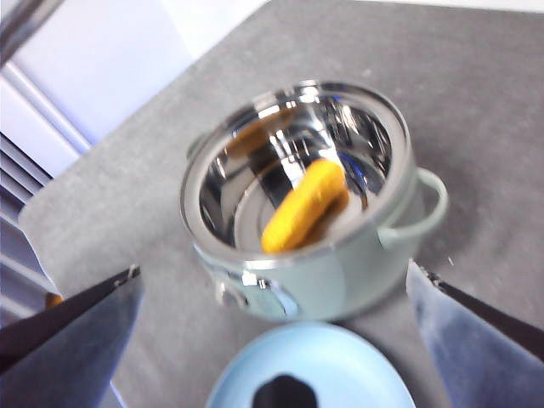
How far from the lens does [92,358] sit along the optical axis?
0.098m

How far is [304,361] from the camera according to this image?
37.8 cm

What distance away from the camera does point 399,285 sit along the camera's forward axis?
398 millimetres

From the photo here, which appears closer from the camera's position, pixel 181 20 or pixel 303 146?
pixel 303 146

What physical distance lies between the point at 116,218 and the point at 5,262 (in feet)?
3.474

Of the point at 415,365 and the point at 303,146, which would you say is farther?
the point at 303,146

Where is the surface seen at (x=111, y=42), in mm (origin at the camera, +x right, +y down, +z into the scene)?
(-564, -541, 1302)

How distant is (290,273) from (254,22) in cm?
74.7

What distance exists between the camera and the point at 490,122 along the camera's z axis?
0.481m

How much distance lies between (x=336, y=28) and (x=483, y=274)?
560mm

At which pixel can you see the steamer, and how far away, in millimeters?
[314, 213], 408 millimeters

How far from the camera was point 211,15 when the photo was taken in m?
1.248

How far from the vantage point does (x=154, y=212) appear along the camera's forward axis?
60.4 centimetres

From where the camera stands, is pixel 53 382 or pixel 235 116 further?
pixel 235 116

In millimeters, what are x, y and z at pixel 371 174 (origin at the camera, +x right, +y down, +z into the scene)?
(106, -32, 435)

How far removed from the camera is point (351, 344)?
0.361 m

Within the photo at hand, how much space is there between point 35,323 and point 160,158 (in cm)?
63.1

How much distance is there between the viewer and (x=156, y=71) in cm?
144.3
